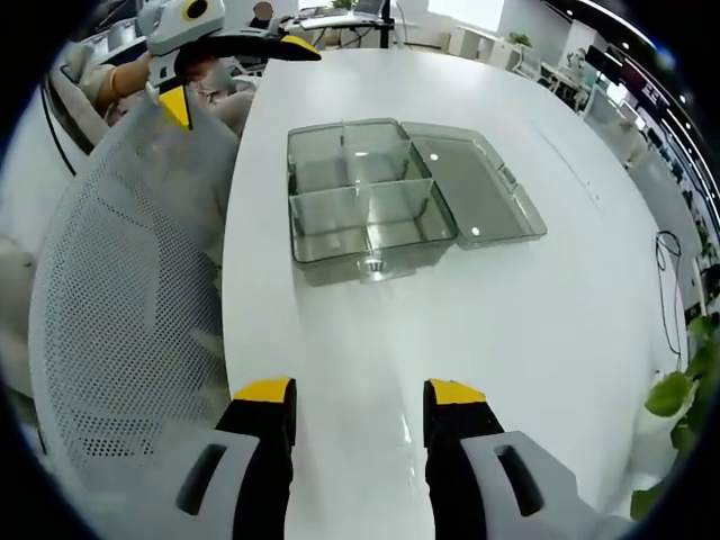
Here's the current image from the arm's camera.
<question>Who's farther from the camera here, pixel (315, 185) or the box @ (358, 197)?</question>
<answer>pixel (315, 185)</answer>
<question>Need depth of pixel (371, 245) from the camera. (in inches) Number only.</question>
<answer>8.0</answer>
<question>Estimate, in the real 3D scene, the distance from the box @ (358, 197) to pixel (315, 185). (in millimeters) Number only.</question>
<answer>81</answer>
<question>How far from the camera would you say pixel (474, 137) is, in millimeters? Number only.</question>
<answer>239</answer>
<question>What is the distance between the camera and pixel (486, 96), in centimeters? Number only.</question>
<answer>37.5</answer>
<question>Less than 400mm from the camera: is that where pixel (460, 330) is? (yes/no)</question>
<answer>Yes.</answer>
